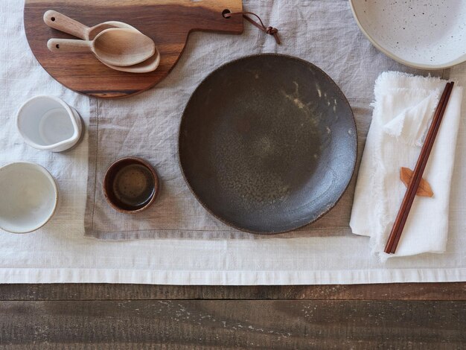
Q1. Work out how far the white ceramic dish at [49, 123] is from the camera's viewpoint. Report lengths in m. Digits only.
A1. 0.791

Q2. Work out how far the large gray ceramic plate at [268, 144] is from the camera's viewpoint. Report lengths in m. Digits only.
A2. 0.797

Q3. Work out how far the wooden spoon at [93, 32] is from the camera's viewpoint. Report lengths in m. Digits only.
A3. 0.768

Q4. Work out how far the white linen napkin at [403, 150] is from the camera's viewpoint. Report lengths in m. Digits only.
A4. 0.788

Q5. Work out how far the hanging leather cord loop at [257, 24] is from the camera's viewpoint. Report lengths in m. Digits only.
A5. 0.796

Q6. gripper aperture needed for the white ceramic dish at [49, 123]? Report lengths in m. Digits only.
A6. 0.085

